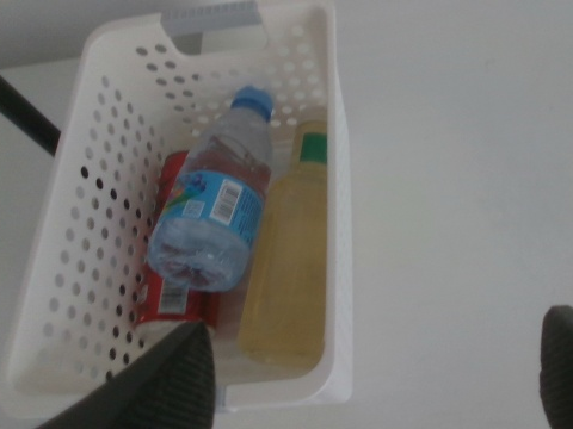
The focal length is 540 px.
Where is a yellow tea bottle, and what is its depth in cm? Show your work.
Location: (285, 280)
Edges: (276, 365), (321, 121)
Apparent span = sqrt((321 - 276)**2 + (365 - 121)**2) = 248 px
Actual span ~ 19.1 cm
Distance from the camera = focal length * actual span / apparent span = 540 * 19.1 / 248 = 41.6 cm
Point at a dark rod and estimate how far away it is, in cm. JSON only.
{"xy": [17, 107], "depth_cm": 36.9}
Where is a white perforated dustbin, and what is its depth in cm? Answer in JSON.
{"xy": [65, 238], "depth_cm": 34.0}
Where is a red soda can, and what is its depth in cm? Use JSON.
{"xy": [166, 308], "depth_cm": 38.7}
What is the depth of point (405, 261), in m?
0.432
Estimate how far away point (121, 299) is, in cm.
39.1
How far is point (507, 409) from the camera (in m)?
0.372
